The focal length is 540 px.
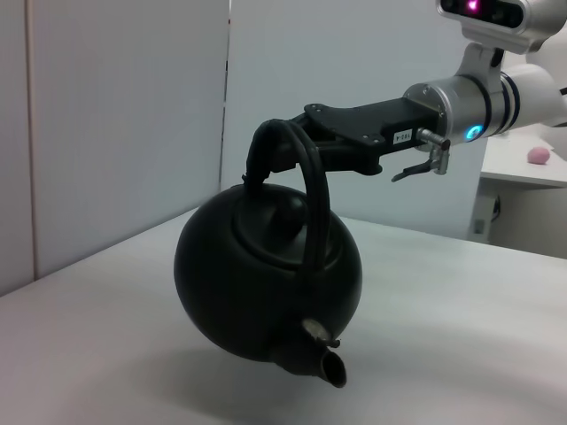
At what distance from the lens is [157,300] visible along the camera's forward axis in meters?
0.507

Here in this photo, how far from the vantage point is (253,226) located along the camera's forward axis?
324mm

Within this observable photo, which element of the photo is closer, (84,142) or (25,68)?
(25,68)

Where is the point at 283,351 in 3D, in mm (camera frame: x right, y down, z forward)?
(3, 76, 298)

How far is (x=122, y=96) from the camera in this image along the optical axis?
603 mm

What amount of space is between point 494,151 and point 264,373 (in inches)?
69.44

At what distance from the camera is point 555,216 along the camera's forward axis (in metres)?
1.699

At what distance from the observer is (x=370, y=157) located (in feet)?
1.172

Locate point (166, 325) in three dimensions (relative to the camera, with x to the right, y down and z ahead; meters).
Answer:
(-0.096, 0.095, 0.465)

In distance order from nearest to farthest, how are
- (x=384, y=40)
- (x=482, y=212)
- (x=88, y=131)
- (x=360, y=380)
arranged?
(x=360, y=380), (x=88, y=131), (x=384, y=40), (x=482, y=212)

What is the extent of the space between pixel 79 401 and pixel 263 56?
0.586 metres

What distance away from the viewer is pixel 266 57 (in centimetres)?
80.6

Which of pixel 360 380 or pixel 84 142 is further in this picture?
pixel 84 142

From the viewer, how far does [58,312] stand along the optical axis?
0.473 m

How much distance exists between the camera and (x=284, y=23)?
2.578 ft

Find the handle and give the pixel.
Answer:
[310, 189]

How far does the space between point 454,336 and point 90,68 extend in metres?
0.436

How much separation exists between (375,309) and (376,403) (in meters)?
0.151
